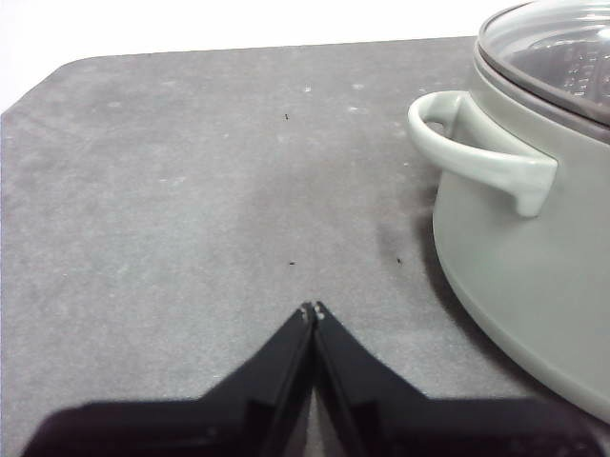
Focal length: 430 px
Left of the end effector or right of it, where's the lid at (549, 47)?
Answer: The answer is right.
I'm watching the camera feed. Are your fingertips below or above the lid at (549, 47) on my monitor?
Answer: In the photo, the fingertips are below the lid at (549, 47).
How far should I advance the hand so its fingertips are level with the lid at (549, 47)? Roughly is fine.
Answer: Estimated 17 centimeters.
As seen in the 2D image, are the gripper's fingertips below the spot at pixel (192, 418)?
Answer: No.
